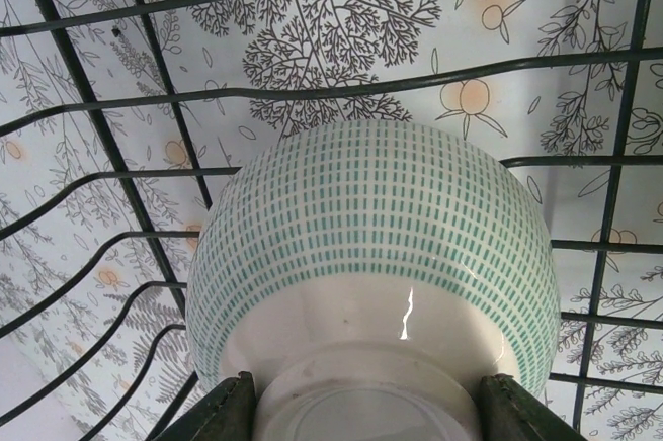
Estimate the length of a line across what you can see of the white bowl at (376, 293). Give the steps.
Real span ≈ 9.3 cm
Edge pixels: (187, 303), (557, 303)
Span in the image = 557 - 187 = 370 px
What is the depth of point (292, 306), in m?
0.09
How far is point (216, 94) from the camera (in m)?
0.14
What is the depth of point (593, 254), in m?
0.15
